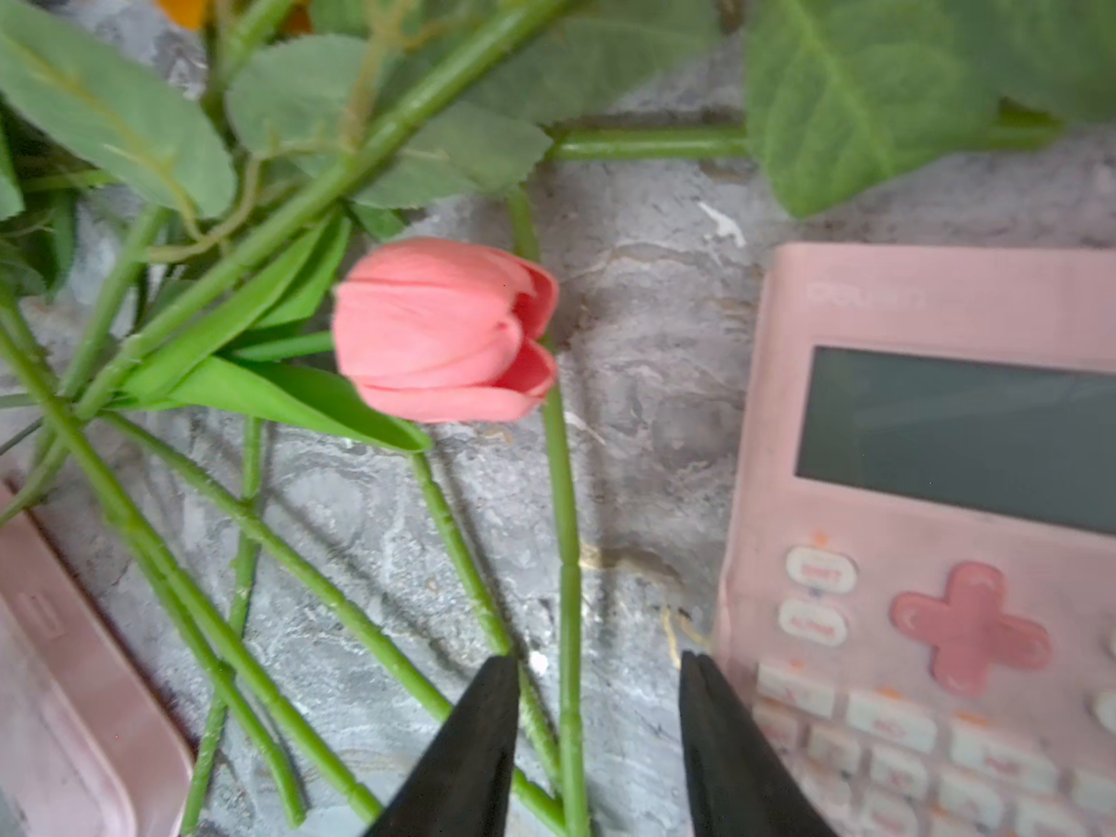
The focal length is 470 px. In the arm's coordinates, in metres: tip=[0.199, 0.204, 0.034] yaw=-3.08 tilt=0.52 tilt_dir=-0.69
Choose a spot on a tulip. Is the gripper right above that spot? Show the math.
Tulip: at (446, 329)
Spot straight below the gripper: (646, 612)
Gap right in the image ≈ -0.030 m
Gap up in the image ≈ 0.066 m
Image right, in the arm's axes = (cos(yaw), sin(yaw)) = (cos(-3.08), sin(-3.08)) = (-0.998, -0.062)
Image up, in the arm's axes = (-sin(yaw), cos(yaw)) = (0.062, -0.998)
Move = gap right · image right + gap up · image up = -0.030 · (-0.998, -0.062) + 0.066 · (0.062, -0.998) = (0.034, -0.064) m
Target = tip + move = (0.199, 0.204) + (0.034, -0.064) = (0.233, 0.140) m
Length of the move = √(0.034² + (-0.064)²) = 0.072 m
Lined up (within 0.02 m)? 0.072 ≥ 0.02, so no
